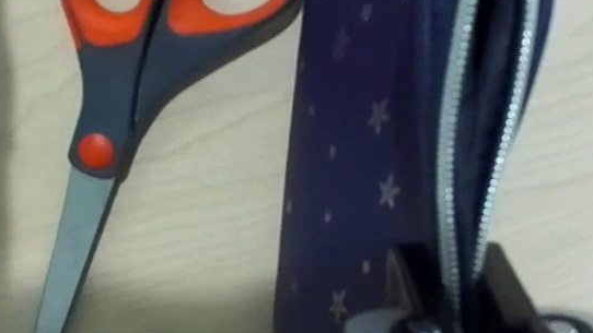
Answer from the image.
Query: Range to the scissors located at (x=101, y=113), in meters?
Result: 0.261 m
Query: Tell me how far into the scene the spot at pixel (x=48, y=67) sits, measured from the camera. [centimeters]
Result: 27.0 cm
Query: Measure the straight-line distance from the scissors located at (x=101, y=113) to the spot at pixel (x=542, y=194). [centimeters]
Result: 15.1 cm
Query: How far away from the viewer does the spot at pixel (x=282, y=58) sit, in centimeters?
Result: 26.9 cm
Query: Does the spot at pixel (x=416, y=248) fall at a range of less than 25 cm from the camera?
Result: yes
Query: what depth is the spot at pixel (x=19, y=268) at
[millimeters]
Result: 282 mm
